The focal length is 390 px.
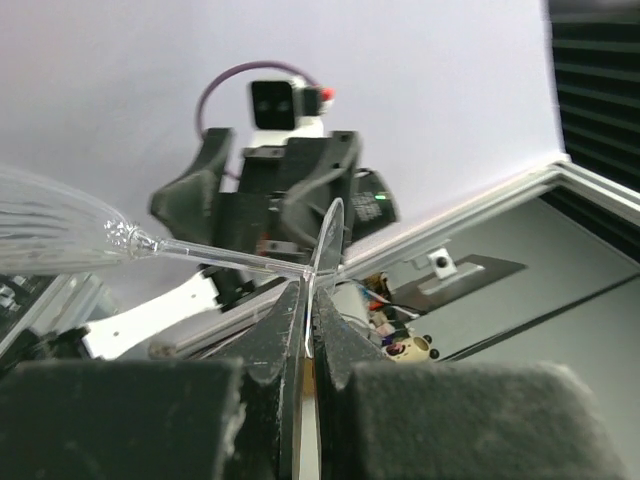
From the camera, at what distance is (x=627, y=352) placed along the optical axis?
2346mm

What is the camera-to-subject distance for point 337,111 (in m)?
0.653

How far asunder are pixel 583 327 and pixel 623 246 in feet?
2.409

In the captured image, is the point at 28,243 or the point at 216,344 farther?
the point at 216,344

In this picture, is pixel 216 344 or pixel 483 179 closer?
pixel 483 179

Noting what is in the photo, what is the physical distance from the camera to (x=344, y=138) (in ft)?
0.941

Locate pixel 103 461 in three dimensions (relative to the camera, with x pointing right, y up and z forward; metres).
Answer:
(-0.016, -0.016, 0.029)

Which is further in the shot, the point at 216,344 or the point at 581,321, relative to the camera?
the point at 581,321

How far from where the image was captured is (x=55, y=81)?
592 mm

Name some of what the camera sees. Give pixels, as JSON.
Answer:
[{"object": "stem", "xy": [220, 255]}]

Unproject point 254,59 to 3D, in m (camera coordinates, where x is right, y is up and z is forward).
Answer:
(-0.089, 0.282, 0.599)

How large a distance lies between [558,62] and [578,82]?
197 millimetres

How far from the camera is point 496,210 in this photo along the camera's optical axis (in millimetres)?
757

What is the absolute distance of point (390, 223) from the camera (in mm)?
376

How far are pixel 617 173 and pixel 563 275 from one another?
83.5 cm

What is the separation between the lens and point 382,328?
3178mm

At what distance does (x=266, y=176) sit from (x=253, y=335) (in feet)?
0.784

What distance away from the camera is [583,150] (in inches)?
105.39
